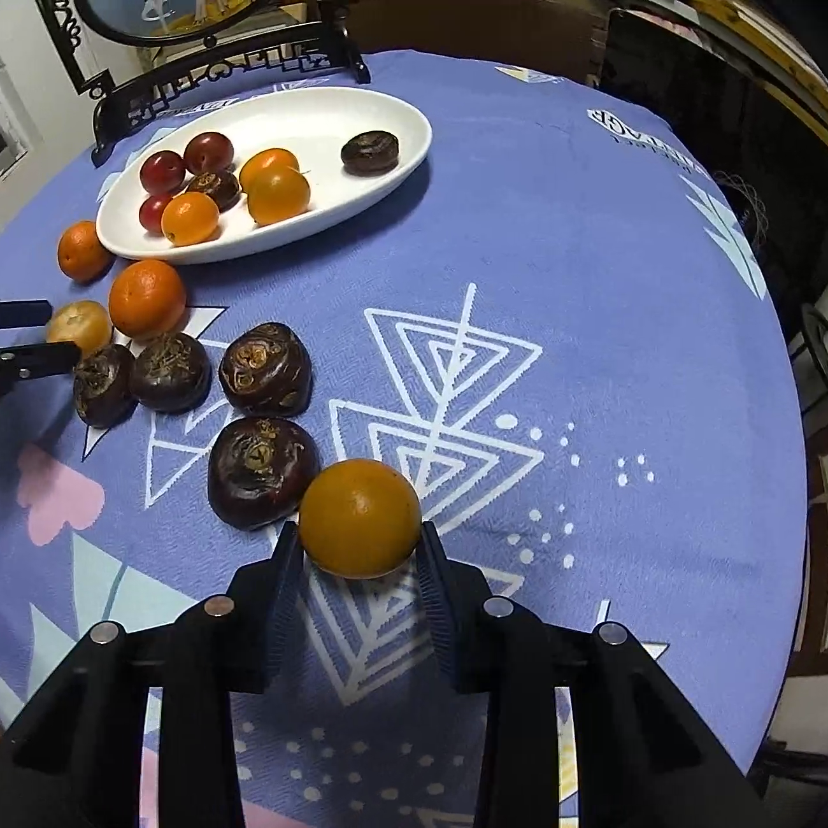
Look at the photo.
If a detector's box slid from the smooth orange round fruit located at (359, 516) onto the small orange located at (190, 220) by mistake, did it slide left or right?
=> left
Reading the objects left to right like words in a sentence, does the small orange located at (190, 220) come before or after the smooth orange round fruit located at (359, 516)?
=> before
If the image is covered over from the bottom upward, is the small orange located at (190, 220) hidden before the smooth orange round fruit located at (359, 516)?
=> no
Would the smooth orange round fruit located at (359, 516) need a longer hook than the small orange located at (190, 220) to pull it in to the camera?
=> no
